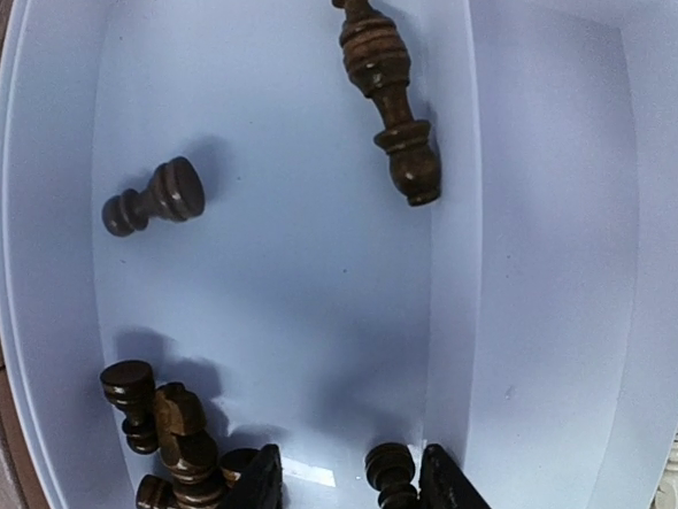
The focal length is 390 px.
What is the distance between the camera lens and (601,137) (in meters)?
0.11

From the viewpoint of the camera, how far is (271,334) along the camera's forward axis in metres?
0.10

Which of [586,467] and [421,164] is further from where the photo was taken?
[586,467]

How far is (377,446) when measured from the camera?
109 millimetres

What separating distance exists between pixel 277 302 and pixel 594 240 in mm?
102

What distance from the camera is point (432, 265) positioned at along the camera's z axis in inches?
4.12

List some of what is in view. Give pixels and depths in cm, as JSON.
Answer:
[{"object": "pawn", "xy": [151, 198], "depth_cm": 8.9}]

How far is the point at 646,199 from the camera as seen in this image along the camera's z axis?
0.344 feet

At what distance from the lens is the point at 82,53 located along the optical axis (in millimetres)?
84

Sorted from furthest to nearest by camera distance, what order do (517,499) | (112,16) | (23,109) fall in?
(517,499) → (112,16) → (23,109)

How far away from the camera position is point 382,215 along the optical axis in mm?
103

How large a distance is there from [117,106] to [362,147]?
7.3 cm

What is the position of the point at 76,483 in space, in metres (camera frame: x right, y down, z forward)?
(-0.073, 0.063, 0.077)

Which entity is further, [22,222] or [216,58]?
[216,58]

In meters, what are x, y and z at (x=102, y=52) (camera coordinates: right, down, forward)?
(-0.073, -0.062, 0.093)

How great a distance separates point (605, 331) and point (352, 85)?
4.53 inches

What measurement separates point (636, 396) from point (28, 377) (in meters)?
0.18

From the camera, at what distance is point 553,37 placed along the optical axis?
102 mm
